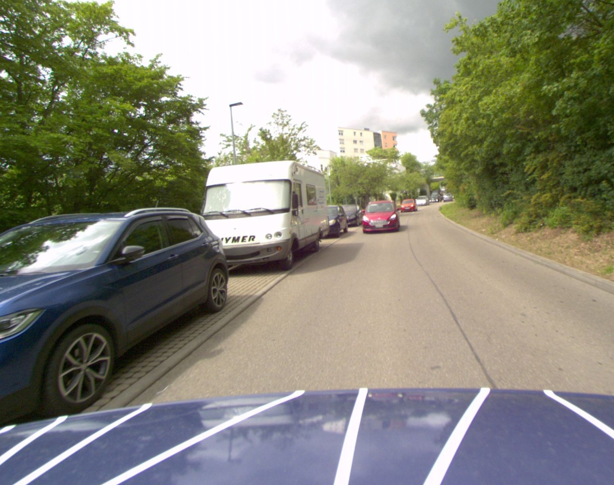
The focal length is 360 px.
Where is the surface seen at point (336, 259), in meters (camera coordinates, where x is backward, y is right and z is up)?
(-11.31, 1.02, -0.50)

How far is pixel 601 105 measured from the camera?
19.8 feet

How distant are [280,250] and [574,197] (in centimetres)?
753

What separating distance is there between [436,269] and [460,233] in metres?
8.10

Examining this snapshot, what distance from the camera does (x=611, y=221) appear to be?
644cm

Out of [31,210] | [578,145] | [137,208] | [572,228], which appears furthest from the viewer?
[137,208]

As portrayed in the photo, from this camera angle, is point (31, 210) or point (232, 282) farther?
point (31, 210)

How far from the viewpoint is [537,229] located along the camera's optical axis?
951 cm

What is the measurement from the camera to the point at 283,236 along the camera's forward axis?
8.31 metres

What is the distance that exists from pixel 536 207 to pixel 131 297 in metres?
11.2

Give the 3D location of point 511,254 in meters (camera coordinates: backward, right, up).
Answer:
(-9.02, 5.53, -0.34)

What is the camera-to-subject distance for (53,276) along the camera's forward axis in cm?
431

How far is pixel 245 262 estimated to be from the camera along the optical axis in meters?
8.27

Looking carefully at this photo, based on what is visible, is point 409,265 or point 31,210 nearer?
point 409,265

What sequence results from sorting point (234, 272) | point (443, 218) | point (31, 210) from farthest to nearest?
point (443, 218) → point (31, 210) → point (234, 272)

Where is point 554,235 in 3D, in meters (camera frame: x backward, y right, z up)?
(-8.62, 6.55, 0.14)

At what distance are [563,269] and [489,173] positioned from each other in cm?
969

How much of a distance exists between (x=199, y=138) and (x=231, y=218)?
6.83m

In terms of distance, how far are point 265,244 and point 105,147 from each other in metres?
4.93

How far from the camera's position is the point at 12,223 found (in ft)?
28.7

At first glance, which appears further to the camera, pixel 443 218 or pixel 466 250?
pixel 443 218

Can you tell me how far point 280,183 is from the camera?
8.77 m

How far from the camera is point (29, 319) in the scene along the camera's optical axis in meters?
2.94
